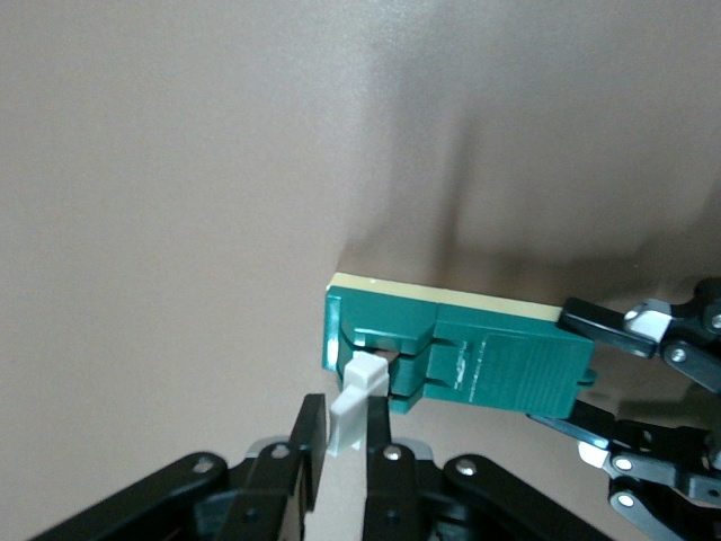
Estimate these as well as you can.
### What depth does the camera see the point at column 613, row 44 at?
0.161 m.

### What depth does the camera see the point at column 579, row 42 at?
0.162 m.

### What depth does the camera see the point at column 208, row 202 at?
0.214 m.

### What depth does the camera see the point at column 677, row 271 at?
0.187 m.

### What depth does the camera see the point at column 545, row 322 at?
0.188 m.

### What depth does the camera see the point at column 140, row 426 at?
0.282 m.

